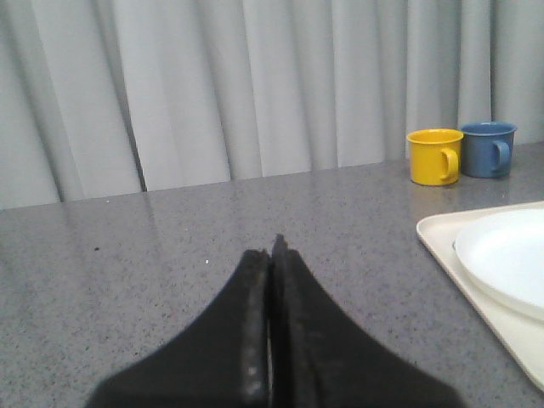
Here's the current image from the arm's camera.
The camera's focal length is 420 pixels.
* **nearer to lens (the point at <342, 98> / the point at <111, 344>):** point at <111, 344>
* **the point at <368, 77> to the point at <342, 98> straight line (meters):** 0.054
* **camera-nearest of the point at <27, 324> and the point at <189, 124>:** point at <27, 324>
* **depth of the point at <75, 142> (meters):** 0.712
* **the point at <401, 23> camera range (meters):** 0.690
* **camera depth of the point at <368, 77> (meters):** 0.701
